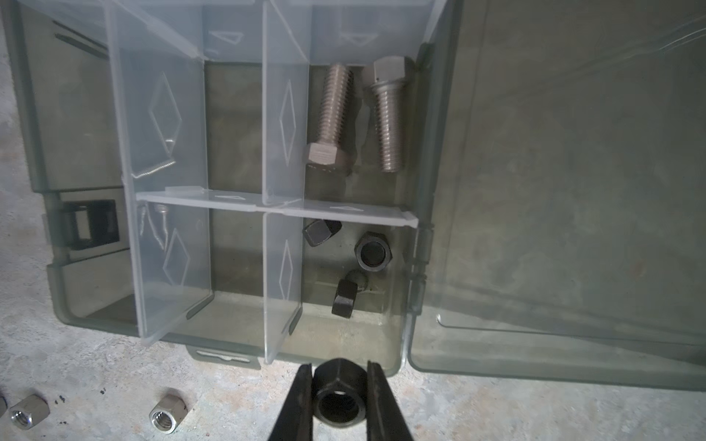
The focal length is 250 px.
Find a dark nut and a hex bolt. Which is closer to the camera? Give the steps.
Dark nut: pixel (373, 254), depth ≈ 15.1 cm
Hex bolt: pixel (327, 155), depth ≈ 12.7 cm
Comparison: 12.7 < 15.1
Closer: hex bolt
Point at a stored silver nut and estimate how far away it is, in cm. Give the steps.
Pixel: (170, 411)
Edges: (157, 404), (180, 422)
Span in the image = √((180 − 157)² + (422 − 404)²) = 29 px
Real span ≈ 2.4 cm
Distance = focal length × real span ÷ span in the image = 250 × 2.4 ÷ 29 = 20.7 cm
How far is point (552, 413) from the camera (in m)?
0.170
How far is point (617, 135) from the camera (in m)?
0.132
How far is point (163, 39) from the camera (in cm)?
12.2
